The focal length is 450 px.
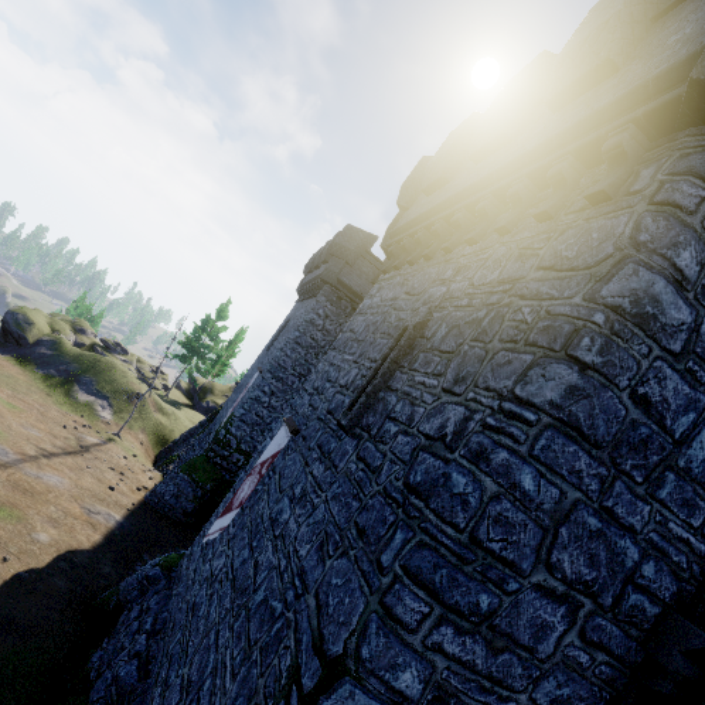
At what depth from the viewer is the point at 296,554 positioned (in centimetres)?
665

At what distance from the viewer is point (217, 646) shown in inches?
274

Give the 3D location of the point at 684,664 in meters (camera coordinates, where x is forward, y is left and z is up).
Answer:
(4.55, -3.29, -3.11)

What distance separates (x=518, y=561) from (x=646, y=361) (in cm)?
237

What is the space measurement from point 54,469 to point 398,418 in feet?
61.3

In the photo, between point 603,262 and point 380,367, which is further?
point 380,367

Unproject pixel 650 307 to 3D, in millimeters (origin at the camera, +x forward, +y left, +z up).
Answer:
(4657, -2955, 434)

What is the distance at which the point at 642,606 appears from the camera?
488cm

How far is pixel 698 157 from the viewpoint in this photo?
16.0 feet

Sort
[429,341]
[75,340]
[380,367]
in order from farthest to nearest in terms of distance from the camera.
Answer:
[75,340] > [380,367] > [429,341]

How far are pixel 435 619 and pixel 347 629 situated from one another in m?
0.93

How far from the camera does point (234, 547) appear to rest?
940 cm

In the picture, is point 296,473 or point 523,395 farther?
point 296,473

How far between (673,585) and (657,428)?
1.78m

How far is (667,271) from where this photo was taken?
4.68 metres

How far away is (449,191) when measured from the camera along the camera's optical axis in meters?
10.8

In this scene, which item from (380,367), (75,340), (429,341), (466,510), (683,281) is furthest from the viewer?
(75,340)

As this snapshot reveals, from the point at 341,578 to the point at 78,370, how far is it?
3376cm

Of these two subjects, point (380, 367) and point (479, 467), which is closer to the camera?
point (479, 467)

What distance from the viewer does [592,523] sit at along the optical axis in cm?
465

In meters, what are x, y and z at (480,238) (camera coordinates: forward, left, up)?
(8.43, -2.32, 2.06)

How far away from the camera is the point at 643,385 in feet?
15.4

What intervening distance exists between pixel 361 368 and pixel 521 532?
221 inches
